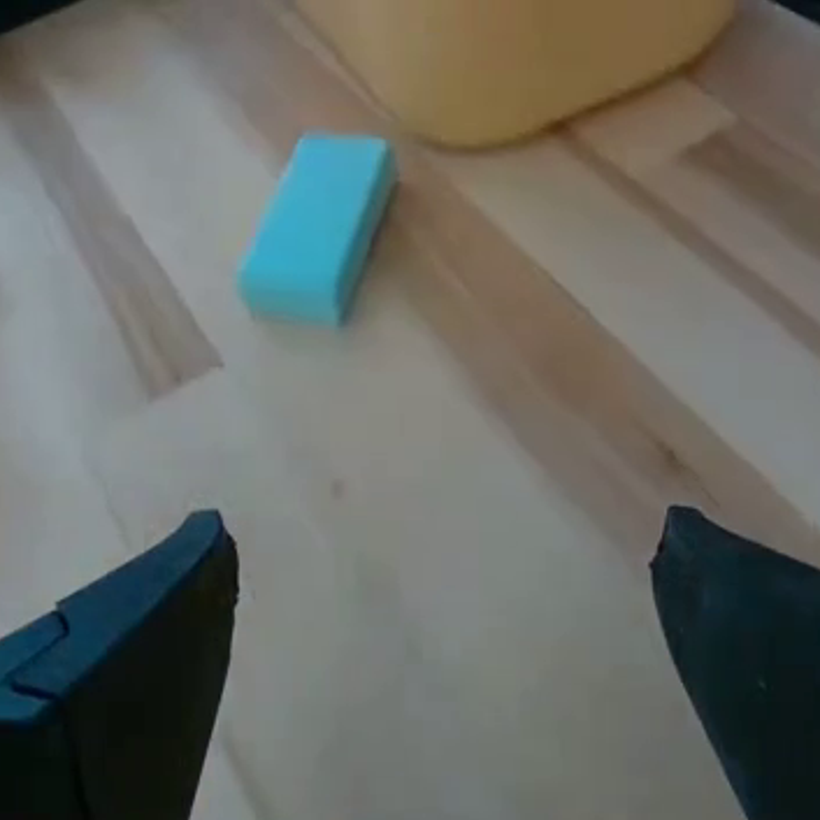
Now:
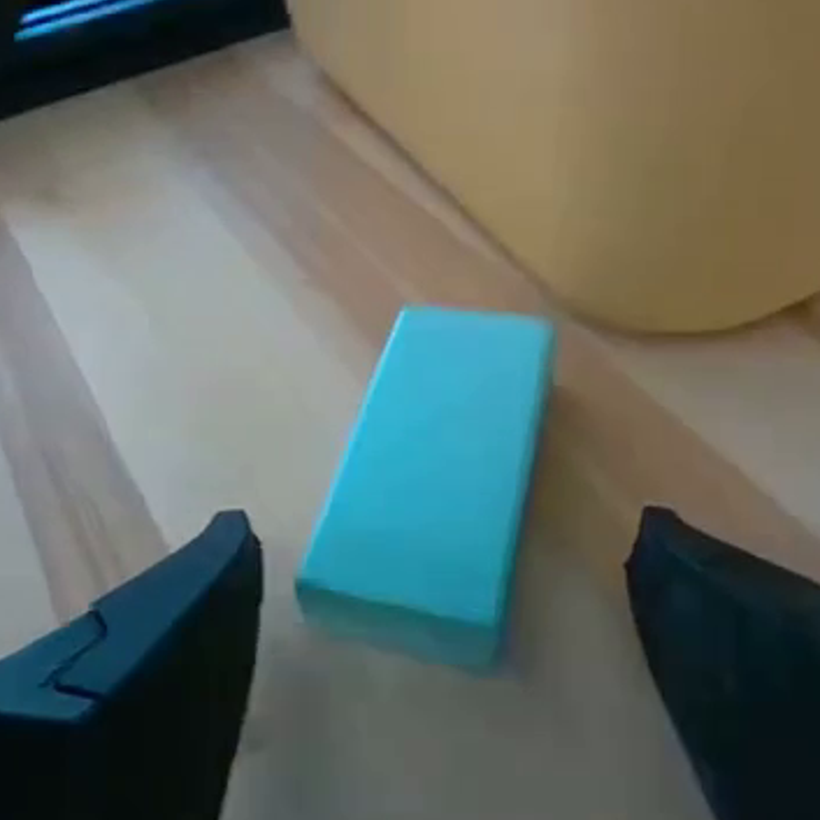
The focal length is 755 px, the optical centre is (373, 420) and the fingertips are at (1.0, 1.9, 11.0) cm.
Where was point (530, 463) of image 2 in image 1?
[371, 227]
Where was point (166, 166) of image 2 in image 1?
[155, 50]
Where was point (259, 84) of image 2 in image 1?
out of view
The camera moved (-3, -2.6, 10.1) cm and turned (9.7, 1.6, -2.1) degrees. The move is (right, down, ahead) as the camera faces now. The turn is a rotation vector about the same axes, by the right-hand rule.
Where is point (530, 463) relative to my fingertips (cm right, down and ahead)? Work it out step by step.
In image 1: (371, 227)
Lens distortion: small
Corrected for the turn = (371, 227) rotated by (-9.7, -1.6, 2.1) degrees = (355, 358)
Shift in x = 355 - 530 = -175 px
Pixels from centre = 355 - 373 = -18 px
Depth = (focal length * move right - pixels from centre * move ahead) / shift = (755 * (-3) - (-18) * 10.1) / (-175) = (-2265 - (-181.8)) / (-175) = -2083.2 / (-175) = 11.9 cm
Right of the camera = (x - centre x) * depth / focal length = (530 - 373) * 11.9 / 755 = 2.5 cm
Down from the camera = (y - centre y) * depth / focal length = (463 - 420) * 11.9 / 755 = 0.7 cm
Offset = (right, down, depth) - fingertips = (2.5, 0.7, 11.9) - (1.0, 1.9, 11.0) = (1.5, -1.2, 0.9) cm
Between the fingers? maybe
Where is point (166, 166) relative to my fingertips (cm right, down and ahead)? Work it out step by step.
In image 1: (155, 50)
Lens distortion: small, but the parallax is too slight for a reliable depth
Depth by eye: about 20.6 cm
Right of the camera = (x - centre x) * depth / focal length = (166 - 373) * 20.6 / 755 = -5.6 cm
Down from the camera = (y - centre y) * depth / focal length = (166 - 420) * 20.6 / 755 = -6.9 cm
Offset = (right, down, depth) - fingertips = (-5.6, -6.9, 20.6) - (1.0, 1.9, 11.0) = (-6.6, -8.8, 9.6) cm
Between the fingers? no
